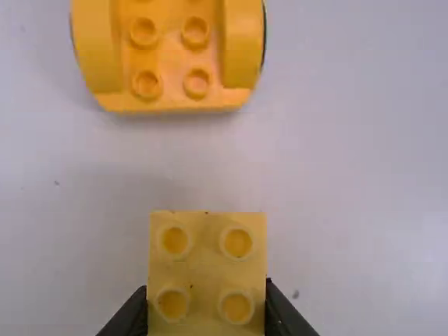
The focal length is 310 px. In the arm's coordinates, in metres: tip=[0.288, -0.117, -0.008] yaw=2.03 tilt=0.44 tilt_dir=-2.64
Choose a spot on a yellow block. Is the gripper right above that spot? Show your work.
Yellow block: pixel (206, 289)
Spot straight below the gripper: (206, 300)
Gap right in the image ≈ 0.000 m
Gap up in the image ≈ 0.008 m
Image right, in the arm's axes = (cos(yaw), sin(yaw)) = (cos(2.03), sin(2.03)) = (-0.443, 0.896)
Image up, in the arm's axes = (-sin(yaw), cos(yaw)) = (-0.896, -0.443)
Move = gap right · image right + gap up · image up = 0.000 · (-0.443, 0.896) + 0.008 · (-0.896, -0.443) = (-0.007, -0.004) m
New position = tip + move = (0.288, -0.117) + (-0.007, -0.004) = (0.281, -0.121) m
Length of the move = √((-0.007)² + (-0.004)²) = 0.008 m
Lined up (within 0.02 m)? 0.008 < 0.02, so yes
